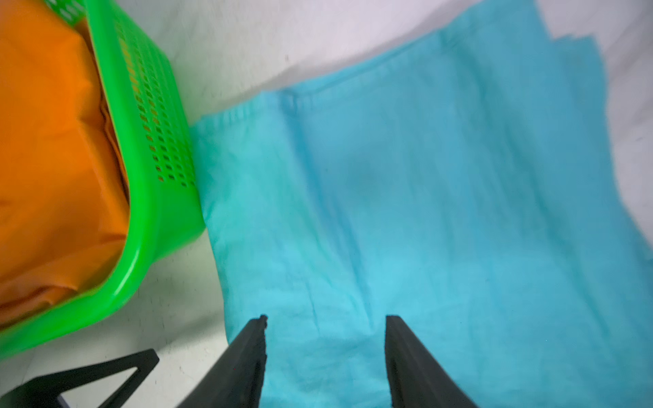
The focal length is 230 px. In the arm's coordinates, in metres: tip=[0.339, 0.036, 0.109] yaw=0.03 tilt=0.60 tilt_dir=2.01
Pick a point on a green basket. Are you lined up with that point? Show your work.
Green basket: at (166, 223)
Going straight down, the gripper lands at: (352, 280)
Offset right in the picture ≈ -0.126 m
Offset up in the picture ≈ 0.040 m
Picture right, in the arm's axes = (cos(yaw), sin(yaw)) = (cos(0.03), sin(0.03)) = (1.000, 0.030)
Picture up, in the arm's axes = (-sin(yaw), cos(yaw)) = (-0.030, 1.000)
Move = offset right × picture right + offset up × picture up = -0.126 × (1.000, 0.030) + 0.040 × (-0.030, 1.000) = (-0.127, 0.036) m
Target = tip + move = (0.339, 0.036) + (-0.127, 0.036) = (0.212, 0.072) m
Length of the move = √((-0.127)² + 0.036²) = 0.132 m
Lined up (within 0.02 m)? 0.132 ≥ 0.02, so no
